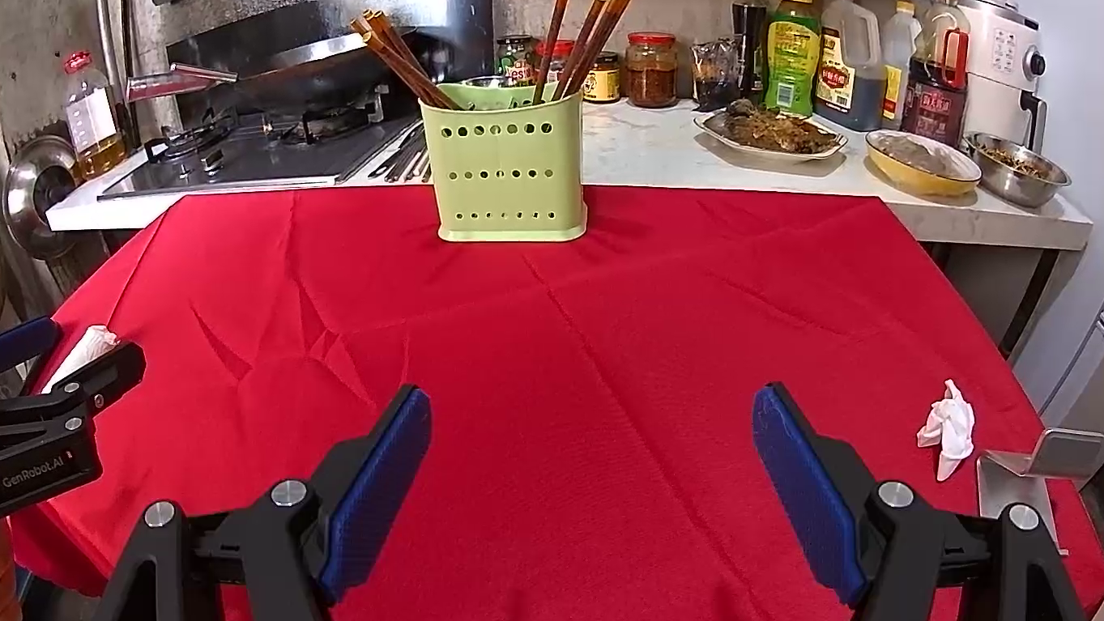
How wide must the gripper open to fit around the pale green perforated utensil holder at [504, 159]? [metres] 0.133m.
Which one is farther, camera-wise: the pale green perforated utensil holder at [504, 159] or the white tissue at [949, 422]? The pale green perforated utensil holder.
